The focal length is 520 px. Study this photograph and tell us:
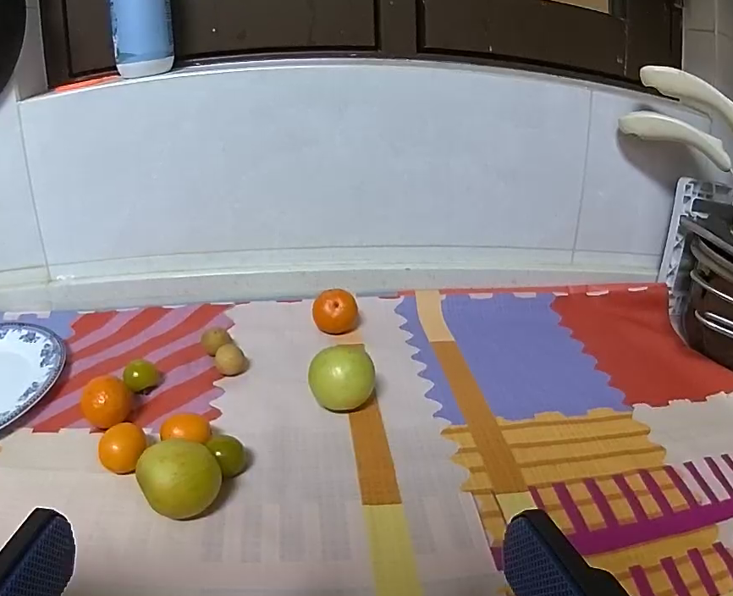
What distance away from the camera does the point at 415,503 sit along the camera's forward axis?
0.308m

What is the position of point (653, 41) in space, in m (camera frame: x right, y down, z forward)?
(0.372, -0.329, 0.533)

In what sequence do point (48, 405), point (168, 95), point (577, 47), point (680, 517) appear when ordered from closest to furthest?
point (680, 517)
point (48, 405)
point (168, 95)
point (577, 47)

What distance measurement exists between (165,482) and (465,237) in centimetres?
39.6

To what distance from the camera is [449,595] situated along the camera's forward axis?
0.245 metres

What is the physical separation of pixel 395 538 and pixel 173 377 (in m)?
0.241

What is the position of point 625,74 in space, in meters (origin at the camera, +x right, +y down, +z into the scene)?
(0.328, -0.281, 0.549)

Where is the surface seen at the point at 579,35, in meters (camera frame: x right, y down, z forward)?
(0.259, -0.312, 0.525)

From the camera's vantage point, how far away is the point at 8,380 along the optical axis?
1.287 feet

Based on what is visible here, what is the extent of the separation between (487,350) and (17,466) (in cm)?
41.2

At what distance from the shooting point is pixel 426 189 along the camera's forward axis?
52.0cm

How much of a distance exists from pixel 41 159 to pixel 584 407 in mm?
562

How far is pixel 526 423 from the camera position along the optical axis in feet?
1.256

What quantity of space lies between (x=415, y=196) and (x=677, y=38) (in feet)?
1.433

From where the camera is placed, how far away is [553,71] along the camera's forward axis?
53.7cm

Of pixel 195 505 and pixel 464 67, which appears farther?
pixel 464 67

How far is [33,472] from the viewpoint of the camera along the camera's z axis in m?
0.300

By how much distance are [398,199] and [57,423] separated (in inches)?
14.91

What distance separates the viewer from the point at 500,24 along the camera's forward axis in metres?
0.513

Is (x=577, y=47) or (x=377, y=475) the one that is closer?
(x=377, y=475)

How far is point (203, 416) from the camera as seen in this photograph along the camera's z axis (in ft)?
1.229

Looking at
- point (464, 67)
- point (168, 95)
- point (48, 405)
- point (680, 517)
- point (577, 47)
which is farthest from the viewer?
point (577, 47)
